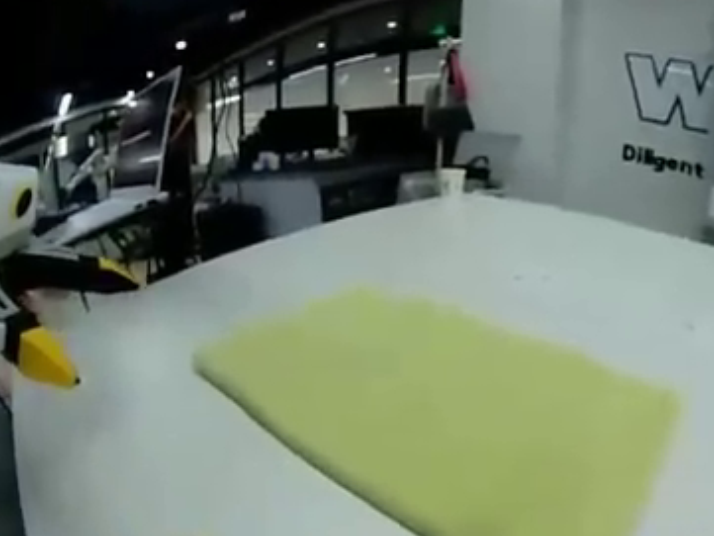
Between the spot at pixel (303, 202) and the spot at pixel (483, 432), the object deeper in the scene is the spot at pixel (303, 202).
Between the spot at pixel (422, 198) and the spot at pixel (471, 262), the object deeper in the scene is the spot at pixel (422, 198).
Between the spot at pixel (297, 95) and the spot at pixel (248, 459), the object deeper in the scene is the spot at pixel (297, 95).
The camera sees the spot at pixel (430, 93) at a depth of 2.62 metres.
